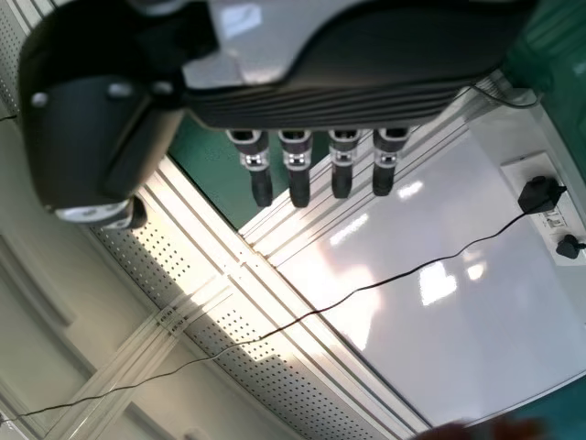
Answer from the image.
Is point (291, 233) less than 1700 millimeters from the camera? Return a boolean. true
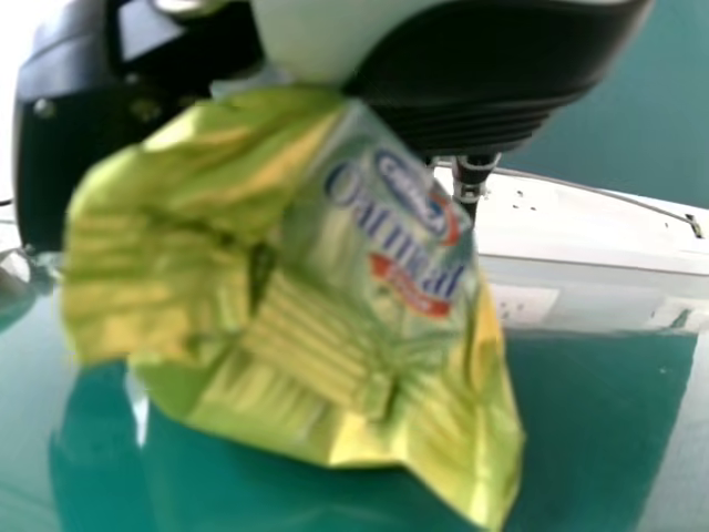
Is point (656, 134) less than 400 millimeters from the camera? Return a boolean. false
